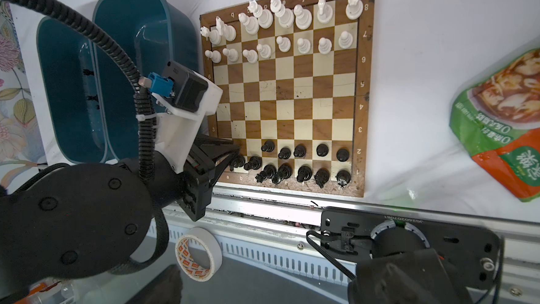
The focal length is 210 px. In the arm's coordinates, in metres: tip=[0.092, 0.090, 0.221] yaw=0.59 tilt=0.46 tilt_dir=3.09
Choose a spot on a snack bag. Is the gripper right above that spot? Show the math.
Snack bag: pixel (515, 117)
Where the gripper would land: (332, 170)
Offset right in the image ≈ 0.172 m
Offset up in the image ≈ 0.066 m
Image right, in the arm's axes = (cos(yaw), sin(yaw)) = (cos(0.59), sin(0.59)) = (0.831, 0.556)
Image up, in the arm's axes = (-sin(yaw), cos(yaw)) = (-0.556, 0.831)
Move = offset right × image right + offset up × image up = 0.172 × (0.831, 0.556) + 0.066 × (-0.556, 0.831) = (0.106, 0.150) m
Goal = tip + move = (0.092, 0.090) + (0.106, 0.150) = (0.198, 0.240) m
Length of the move = √(0.106² + 0.150²) = 0.184 m
Lined up (within 0.02 m)? 0.184 ≥ 0.02, so no
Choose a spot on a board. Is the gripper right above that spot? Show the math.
Board: pixel (294, 99)
Where the gripper would land: (332, 170)
Offset right in the image ≈ -0.053 m
Offset up in the image ≈ 0.087 m
Image right, in the arm's axes = (cos(yaw), sin(yaw)) = (cos(0.59), sin(0.59)) = (0.831, 0.556)
Image up, in the arm's axes = (-sin(yaw), cos(yaw)) = (-0.556, 0.831)
Move = offset right × image right + offset up × image up = -0.053 × (0.831, 0.556) + 0.087 × (-0.556, 0.831) = (-0.092, 0.043) m
Goal = tip + move = (0.092, 0.090) + (-0.092, 0.043) = (0.000, 0.133) m
Length of the move = √((-0.092)² + 0.043²) = 0.102 m
Lined up (within 0.02 m)? 0.102 ≥ 0.02, so no
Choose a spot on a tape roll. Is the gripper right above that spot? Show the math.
Tape roll: pixel (198, 273)
Where the gripper would land: (332, 170)
Offset right in the image ≈ -0.248 m
Offset up in the image ≈ -0.217 m
Image right, in the arm's axes = (cos(yaw), sin(yaw)) = (cos(0.59), sin(0.59)) = (0.831, 0.556)
Image up, in the arm's axes = (-sin(yaw), cos(yaw)) = (-0.556, 0.831)
Move = offset right × image right + offset up × image up = -0.248 × (0.831, 0.556) + (-0.217) × (-0.556, 0.831) = (-0.085, -0.318) m
Goal = tip + move = (0.092, 0.090) + (-0.085, -0.318) = (0.007, -0.228) m
Length of the move = √((-0.085)² + (-0.318)²) = 0.329 m
Lined up (within 0.02 m)? 0.329 ≥ 0.02, so no
